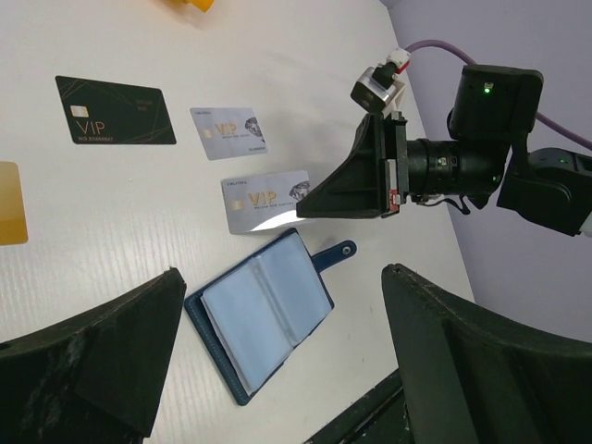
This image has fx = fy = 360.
1. Tell me the distance from the camera to pixel [80, 233].
24.8 centimetres.
2. Depth to the gold card at [10, 202], please.
22.4 centimetres.
3. Which is nearer to us in this shot, pixel [412, 105] or pixel [459, 396]?
Pixel [459, 396].
